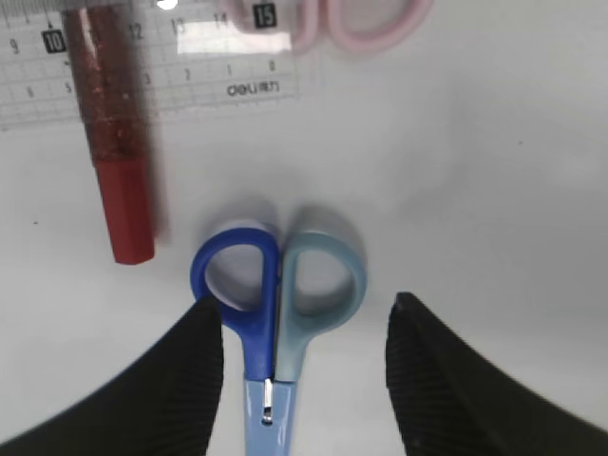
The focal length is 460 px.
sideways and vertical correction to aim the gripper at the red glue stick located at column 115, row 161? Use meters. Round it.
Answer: 0.05 metres left; 0.03 metres up.
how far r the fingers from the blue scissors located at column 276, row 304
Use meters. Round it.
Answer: 0.03 metres.
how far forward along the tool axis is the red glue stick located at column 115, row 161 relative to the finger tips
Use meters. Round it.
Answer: 0.02 metres.
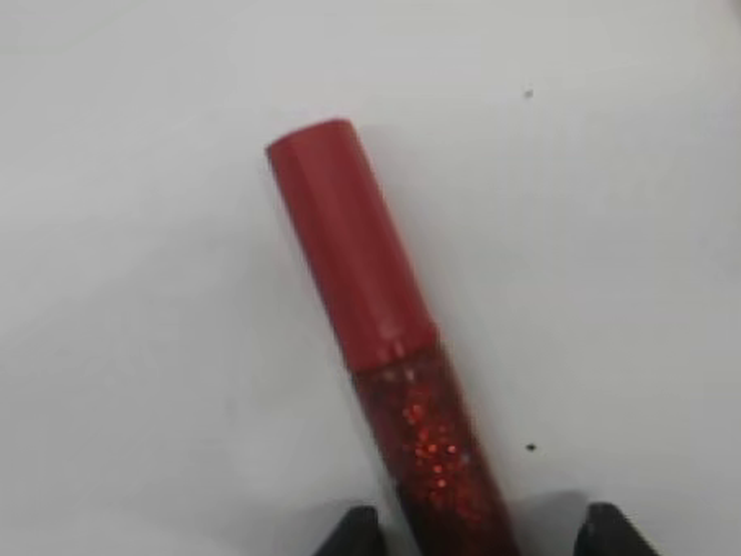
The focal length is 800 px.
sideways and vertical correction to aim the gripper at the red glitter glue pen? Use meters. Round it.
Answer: 0.01 metres left; 0.02 metres up.
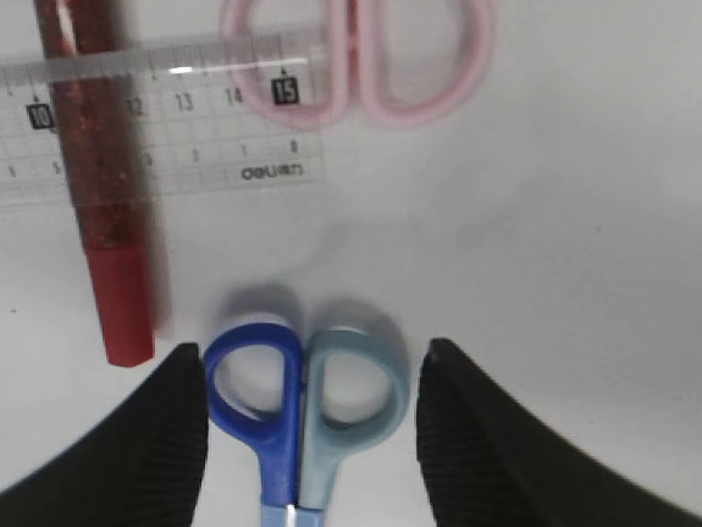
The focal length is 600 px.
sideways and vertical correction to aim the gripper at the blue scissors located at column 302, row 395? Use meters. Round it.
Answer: 0.00 metres left; 0.03 metres down.
